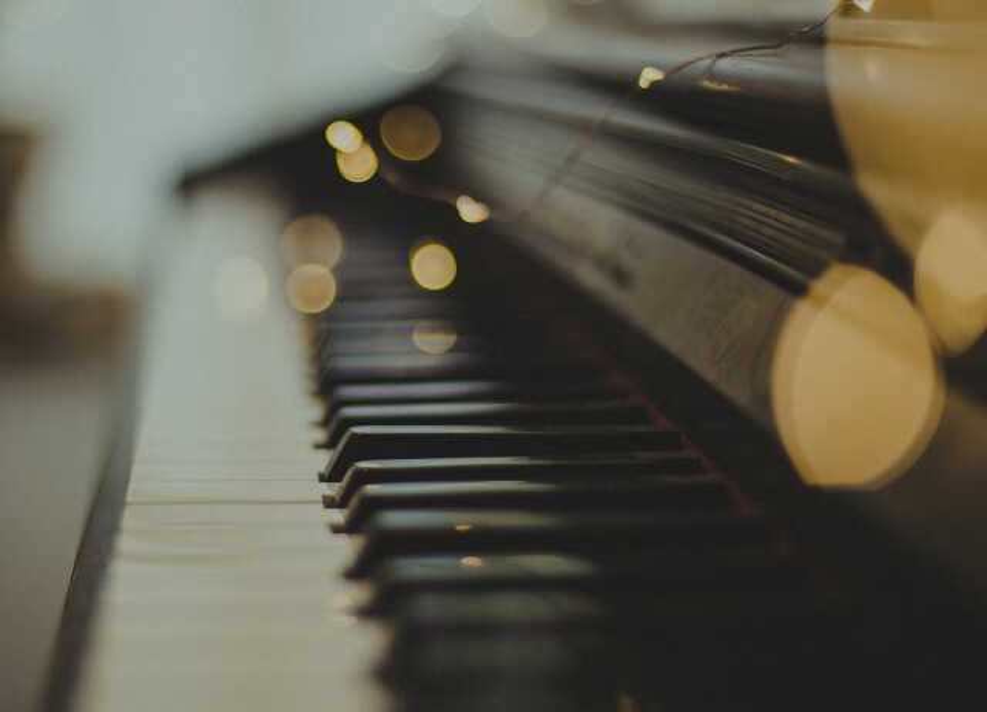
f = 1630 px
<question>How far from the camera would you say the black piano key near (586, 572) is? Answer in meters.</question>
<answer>About 0.355 meters.</answer>
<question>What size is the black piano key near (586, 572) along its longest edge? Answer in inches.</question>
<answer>About 3.7 inches.</answer>
